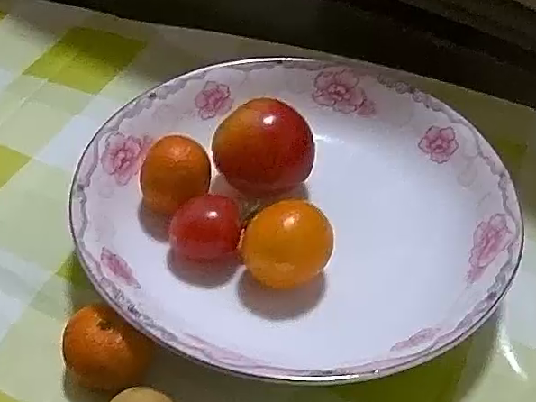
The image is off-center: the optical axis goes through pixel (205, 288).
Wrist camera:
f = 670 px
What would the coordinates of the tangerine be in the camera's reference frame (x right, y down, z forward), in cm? (-3.2, 2.0, 22.9)
